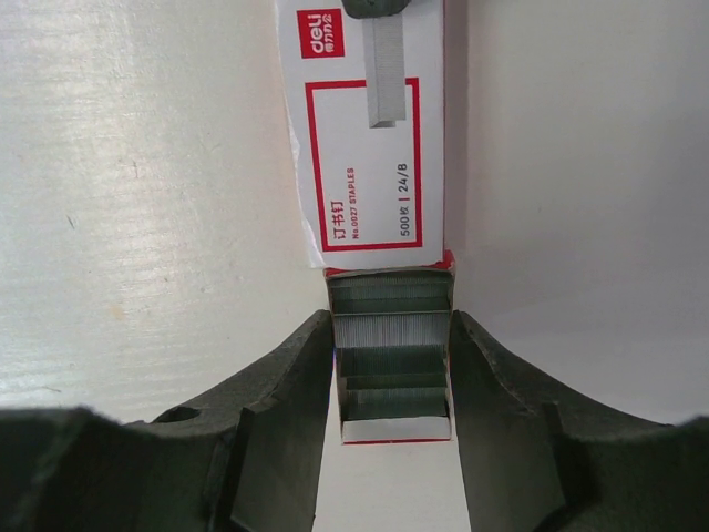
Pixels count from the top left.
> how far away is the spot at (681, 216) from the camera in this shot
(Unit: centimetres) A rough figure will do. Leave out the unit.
13
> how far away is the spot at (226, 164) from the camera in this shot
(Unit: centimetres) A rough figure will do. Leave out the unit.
13
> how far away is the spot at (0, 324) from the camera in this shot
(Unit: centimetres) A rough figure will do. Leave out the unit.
16
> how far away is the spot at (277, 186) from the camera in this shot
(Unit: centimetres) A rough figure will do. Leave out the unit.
14
